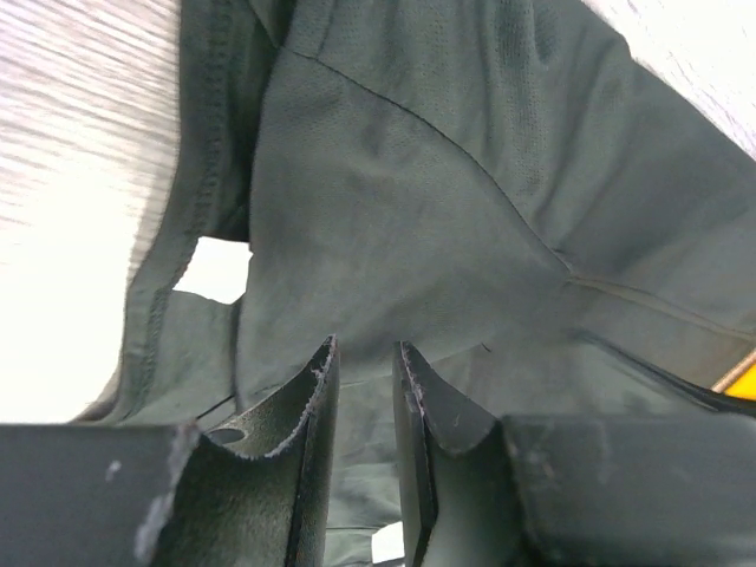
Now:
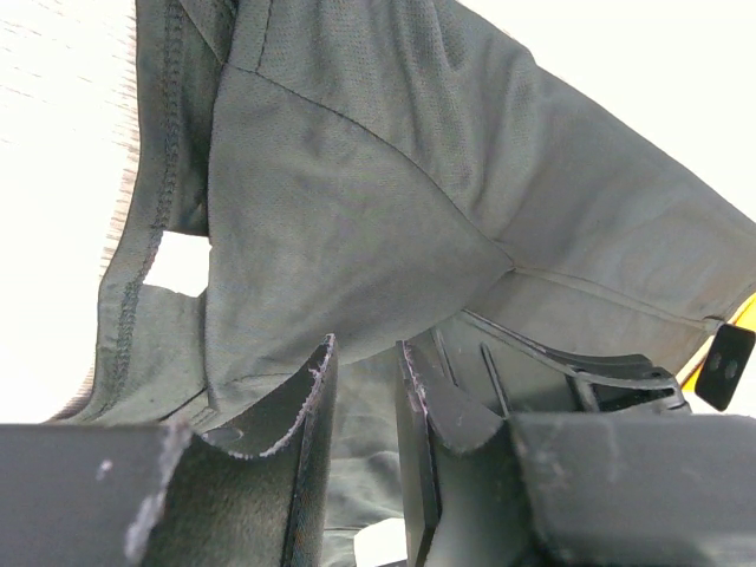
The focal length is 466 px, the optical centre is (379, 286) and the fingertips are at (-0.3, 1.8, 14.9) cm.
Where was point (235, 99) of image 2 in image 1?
[290, 89]
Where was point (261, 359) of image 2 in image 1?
[294, 368]
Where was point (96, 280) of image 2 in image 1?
[124, 283]
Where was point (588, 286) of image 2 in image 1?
[642, 297]
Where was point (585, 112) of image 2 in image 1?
[675, 113]
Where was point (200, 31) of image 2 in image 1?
[253, 6]
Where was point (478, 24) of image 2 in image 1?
[575, 8]
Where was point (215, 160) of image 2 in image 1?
[262, 157]
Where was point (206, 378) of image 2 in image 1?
[235, 385]
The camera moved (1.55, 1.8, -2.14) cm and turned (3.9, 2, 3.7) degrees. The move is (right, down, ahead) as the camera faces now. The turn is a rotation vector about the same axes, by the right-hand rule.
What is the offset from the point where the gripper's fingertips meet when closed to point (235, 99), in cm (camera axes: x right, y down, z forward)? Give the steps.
Same point in image 1: (290, 89)
Lens distortion: small
With the camera's turn undone = (290, 89) rotated by (-3.9, -2, -3.7) degrees = (264, 131)
Disparity in y = 131 - 99 = 32 px
Pixels from centre = 131 - 286 = -155 px
Depth = (focal length × move down - pixels from centre × move ahead) / disparity = (466 × 1.8 - (-155) × (-2.14)) / 32 = (838.8 - 331.7) / 32 = 507.1 / 32 = 15.8 cm
Right of the camera = (x - centre x) × depth / focal length = (235 - 379) × 15.8 / 466 = -4.9 cm
Down from the camera = (y - centre y) × depth / focal length = (99 - 286) × 15.8 / 466 = -6.3 cm
Offset = (right, down, depth) - fingertips = (-4.9, -6.3, 15.8) - (-0.3, 1.8, 14.9) = (-4.6, -8.1, 0.9) cm
Between the fingers? no
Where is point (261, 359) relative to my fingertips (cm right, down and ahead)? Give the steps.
Same point in image 1: (294, 368)
Lens distortion: small
With the camera's turn undone = (294, 368) rotated by (-3.9, -2, -3.7) degrees = (282, 408)
Disparity in y = 408 - 359 = 49 px
Pixels from centre = 408 - 286 = 122 px
Depth = (focal length × move down - pixels from centre × move ahead) / disparity = (466 × 1.8 - 122 × (-2.14)) / 49 = (838.8 - (-261.08)) / 49 = 1099.88 / 49 = 22.4 cm
Right of the camera = (x - centre x) × depth / focal length = (261 - 379) × 22.4 / 466 = -5.7 cm
Down from the camera = (y - centre y) × depth / focal length = (359 - 286) × 22.4 / 466 = 3.5 cm
Offset = (right, down, depth) - fingertips = (-5.7, 3.5, 22.4) - (-0.3, 1.8, 14.9) = (-5.4, 1.7, 7.5) cm
Between the fingers? no
